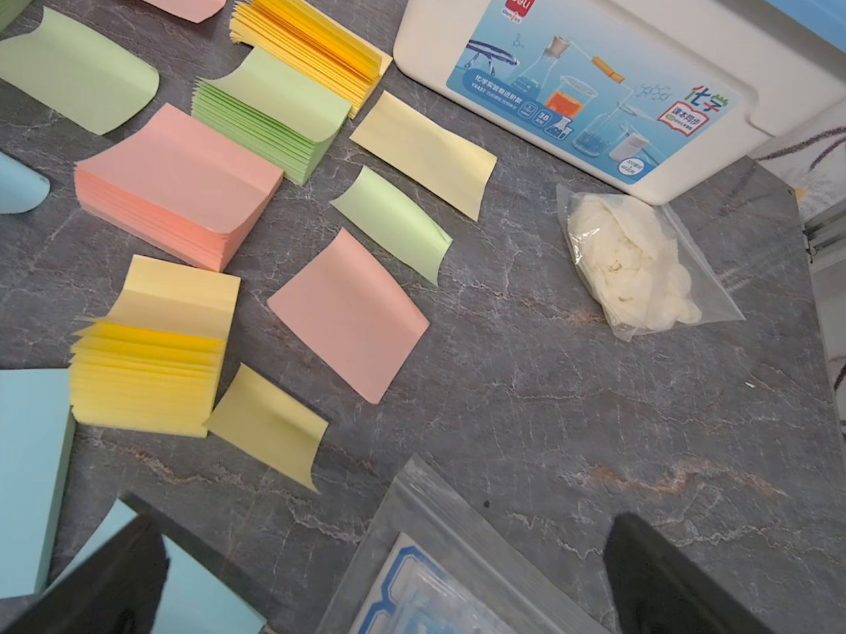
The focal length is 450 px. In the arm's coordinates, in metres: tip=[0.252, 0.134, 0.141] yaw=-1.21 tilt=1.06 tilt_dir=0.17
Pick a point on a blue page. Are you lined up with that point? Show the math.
Blue page: pixel (202, 616)
Going straight down, the gripper lands at: (290, 564)
Error right in the image ≈ -0.034 m
Error up in the image ≈ -0.018 m
Image right, in the arm's axes = (cos(yaw), sin(yaw)) = (cos(-1.21), sin(-1.21)) = (0.353, -0.936)
Image up, in the arm's axes = (-sin(yaw), cos(yaw)) = (0.936, 0.353)
Move = error right × image right + error up × image up = -0.034 × (0.353, -0.936) + (-0.018) × (0.936, 0.353) = (-0.029, 0.025) m
Target = tip + move = (0.252, 0.134) + (-0.029, 0.025) = (0.223, 0.159) m
Distance to move = √((-0.029)² + 0.025²) = 0.038 m
Lined up (within 0.02 m)? 0.038 ≥ 0.02, so no
